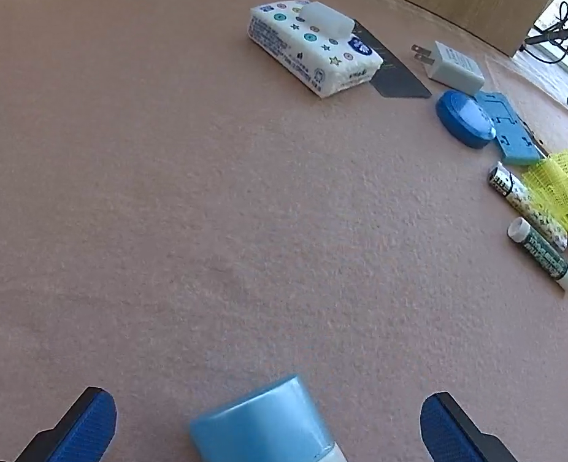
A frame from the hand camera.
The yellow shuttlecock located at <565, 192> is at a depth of twenty-three centimetres.
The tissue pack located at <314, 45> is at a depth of twenty centimetres.
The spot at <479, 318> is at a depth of eighteen centimetres.
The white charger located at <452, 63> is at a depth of twenty-six centimetres.
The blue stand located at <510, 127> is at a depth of twenty-six centimetres.
